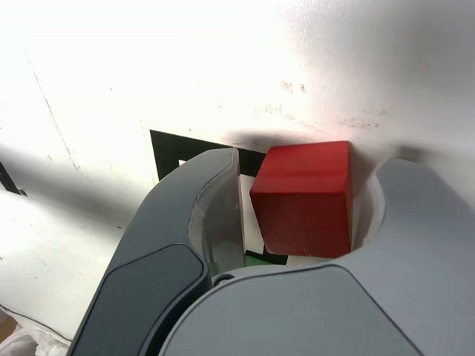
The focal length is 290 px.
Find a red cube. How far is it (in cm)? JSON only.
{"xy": [300, 190], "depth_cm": 11.5}
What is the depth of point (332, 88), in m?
0.13
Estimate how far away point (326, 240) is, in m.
0.12
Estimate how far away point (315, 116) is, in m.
0.14
